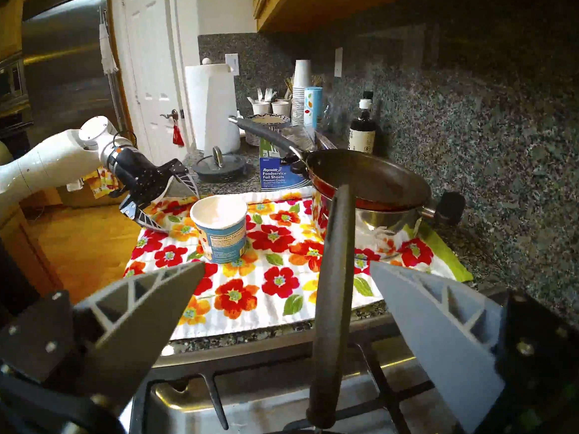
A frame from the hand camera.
Looking at the picture, what's the actual width of the cup @ (217,216)? No need to be exact. Tell me briefly.

The true width of the cup @ (217,216) is 71 millimetres.

Longest side of the cup @ (217,216) — how long? No need to be exact. Tell me briefly.

In real life, the cup @ (217,216) is about 114 millimetres long.

Camera-to-cup @ (217,216) range? No need to be exact. Tell me briefly.

From the lens, the cup @ (217,216) is about 397 millimetres away.

